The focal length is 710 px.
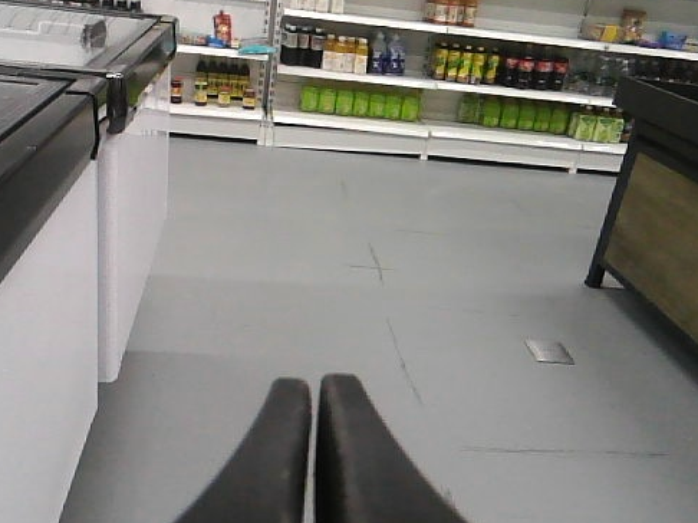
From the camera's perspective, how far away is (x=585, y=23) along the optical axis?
13.754 ft

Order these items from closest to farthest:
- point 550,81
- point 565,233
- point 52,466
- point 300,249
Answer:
point 52,466, point 300,249, point 565,233, point 550,81

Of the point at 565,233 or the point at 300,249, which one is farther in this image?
the point at 565,233

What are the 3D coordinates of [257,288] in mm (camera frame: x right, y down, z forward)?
(-295, 86, 2272)

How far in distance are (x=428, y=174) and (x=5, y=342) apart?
10.781ft

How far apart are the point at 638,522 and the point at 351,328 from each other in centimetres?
90.3

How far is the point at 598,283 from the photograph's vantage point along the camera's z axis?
2659mm

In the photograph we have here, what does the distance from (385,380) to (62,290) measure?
1202 millimetres

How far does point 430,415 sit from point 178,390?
62.1 cm

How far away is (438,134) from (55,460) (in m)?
3.409

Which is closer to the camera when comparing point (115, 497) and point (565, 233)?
point (115, 497)

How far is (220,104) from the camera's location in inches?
152.35

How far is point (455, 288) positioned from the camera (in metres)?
2.485

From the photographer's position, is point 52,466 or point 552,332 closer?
point 52,466

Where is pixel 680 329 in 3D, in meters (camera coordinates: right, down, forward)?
(0.970, 0.200, 2.144)

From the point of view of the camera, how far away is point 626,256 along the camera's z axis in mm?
2435

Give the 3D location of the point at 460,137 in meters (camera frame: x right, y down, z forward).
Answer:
(0.624, -0.701, 4.005)

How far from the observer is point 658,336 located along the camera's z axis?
235.7 centimetres

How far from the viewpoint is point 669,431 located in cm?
186.5

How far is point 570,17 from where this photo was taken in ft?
13.756

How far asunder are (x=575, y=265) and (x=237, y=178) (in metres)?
1.529

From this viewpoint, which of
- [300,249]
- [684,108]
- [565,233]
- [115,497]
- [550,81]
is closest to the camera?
[115,497]

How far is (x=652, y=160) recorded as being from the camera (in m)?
2.313
